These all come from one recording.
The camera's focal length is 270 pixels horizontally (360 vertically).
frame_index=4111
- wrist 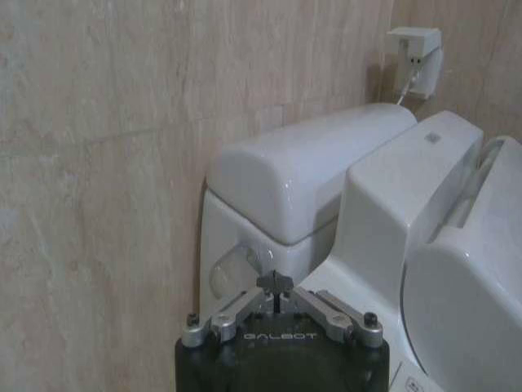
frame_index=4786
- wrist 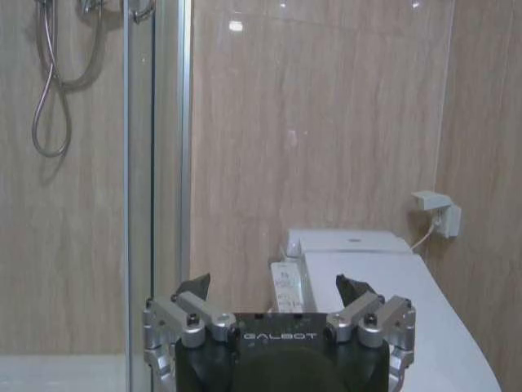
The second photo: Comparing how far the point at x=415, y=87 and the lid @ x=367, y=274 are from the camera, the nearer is the lid @ x=367, y=274.
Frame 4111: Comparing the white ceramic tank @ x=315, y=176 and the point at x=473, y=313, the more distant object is the white ceramic tank @ x=315, y=176.
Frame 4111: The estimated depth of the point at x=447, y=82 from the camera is 28 inches.
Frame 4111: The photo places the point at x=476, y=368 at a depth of 8 inches.
